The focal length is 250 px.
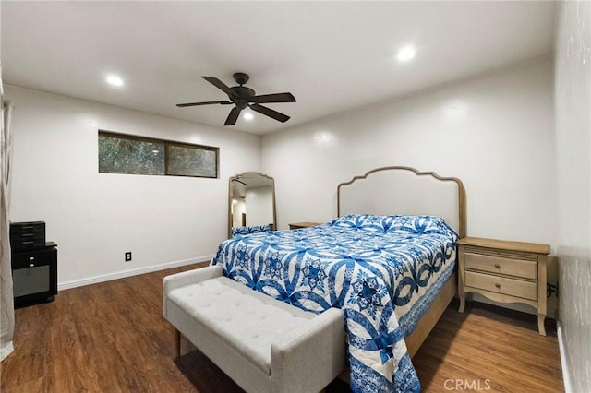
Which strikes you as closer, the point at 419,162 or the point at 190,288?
the point at 190,288

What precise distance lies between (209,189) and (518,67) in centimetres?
461

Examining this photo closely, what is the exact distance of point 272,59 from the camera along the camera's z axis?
2.49 metres

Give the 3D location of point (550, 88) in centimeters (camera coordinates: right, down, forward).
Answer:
(244, -104, 243)

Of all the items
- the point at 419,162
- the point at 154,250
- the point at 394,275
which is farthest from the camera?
the point at 154,250

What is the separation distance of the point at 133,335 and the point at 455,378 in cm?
249

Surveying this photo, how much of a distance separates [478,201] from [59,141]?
203 inches

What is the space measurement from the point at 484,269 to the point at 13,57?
4.93 metres

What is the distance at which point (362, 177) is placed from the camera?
3.80m

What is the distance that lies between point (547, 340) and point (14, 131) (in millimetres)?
5748

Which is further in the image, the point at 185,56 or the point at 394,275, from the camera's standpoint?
the point at 185,56

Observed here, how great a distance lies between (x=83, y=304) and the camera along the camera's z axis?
111 inches

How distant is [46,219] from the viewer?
10.5 ft

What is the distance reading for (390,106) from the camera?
3.57m

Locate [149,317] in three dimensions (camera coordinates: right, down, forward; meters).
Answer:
(-1.44, 1.20, 2.50)

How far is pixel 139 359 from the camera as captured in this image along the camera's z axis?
1864 millimetres

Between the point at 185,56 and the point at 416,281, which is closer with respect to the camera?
the point at 416,281

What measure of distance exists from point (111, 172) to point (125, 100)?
3.50 feet

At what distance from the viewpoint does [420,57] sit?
247 centimetres

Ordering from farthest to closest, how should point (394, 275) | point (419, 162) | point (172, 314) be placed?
point (419, 162) > point (172, 314) > point (394, 275)

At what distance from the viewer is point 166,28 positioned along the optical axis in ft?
6.63

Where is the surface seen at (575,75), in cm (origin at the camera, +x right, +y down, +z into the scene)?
(121, -52, 110)

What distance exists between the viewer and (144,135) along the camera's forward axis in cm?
398
